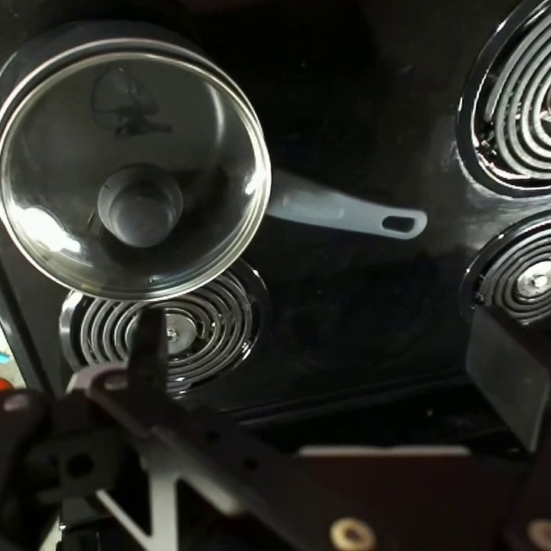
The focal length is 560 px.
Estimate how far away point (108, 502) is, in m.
0.114
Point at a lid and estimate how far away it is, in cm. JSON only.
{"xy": [130, 173], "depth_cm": 36.7}
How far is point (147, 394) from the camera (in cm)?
11.1
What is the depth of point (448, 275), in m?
0.660
